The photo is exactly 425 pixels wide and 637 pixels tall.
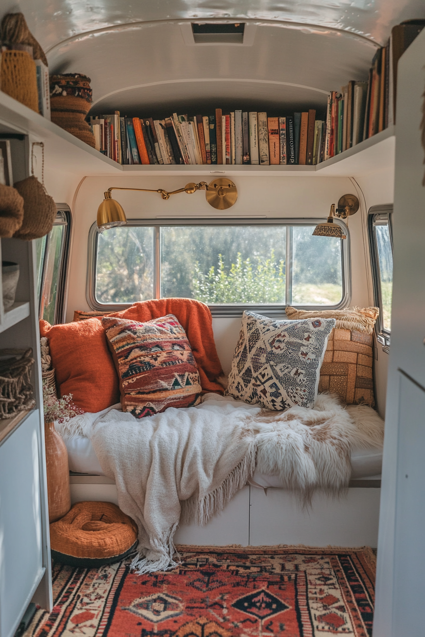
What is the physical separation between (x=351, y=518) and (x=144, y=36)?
7.74 ft

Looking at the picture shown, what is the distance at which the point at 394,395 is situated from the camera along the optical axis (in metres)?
1.42

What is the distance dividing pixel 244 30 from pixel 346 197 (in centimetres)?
136

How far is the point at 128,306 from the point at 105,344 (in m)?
0.55

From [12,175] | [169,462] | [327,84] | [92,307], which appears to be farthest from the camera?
[92,307]

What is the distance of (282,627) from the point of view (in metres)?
1.82

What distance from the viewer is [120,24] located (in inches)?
80.4

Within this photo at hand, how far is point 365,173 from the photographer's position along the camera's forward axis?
288 centimetres

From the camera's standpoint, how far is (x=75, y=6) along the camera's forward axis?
186 centimetres

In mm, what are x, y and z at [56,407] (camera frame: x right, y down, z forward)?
(-739, 423, 2314)

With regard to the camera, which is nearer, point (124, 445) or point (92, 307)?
point (124, 445)

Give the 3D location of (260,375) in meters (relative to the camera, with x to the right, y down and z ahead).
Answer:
(0.27, 0.32, 2.75)

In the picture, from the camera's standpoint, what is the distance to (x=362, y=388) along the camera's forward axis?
2871 millimetres

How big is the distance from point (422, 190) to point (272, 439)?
1396mm

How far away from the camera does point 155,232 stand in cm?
324

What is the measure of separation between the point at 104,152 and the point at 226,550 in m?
2.23

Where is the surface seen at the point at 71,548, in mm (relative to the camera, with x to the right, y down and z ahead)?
(-604, 984, 2096)

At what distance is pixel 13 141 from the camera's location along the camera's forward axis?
171 cm

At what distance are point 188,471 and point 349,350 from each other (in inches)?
48.5

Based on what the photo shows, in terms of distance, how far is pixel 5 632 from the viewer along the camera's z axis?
1494mm

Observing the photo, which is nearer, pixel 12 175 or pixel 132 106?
pixel 12 175

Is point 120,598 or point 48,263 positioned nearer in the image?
point 120,598

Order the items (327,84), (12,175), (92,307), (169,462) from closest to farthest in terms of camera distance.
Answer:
(12,175), (169,462), (327,84), (92,307)
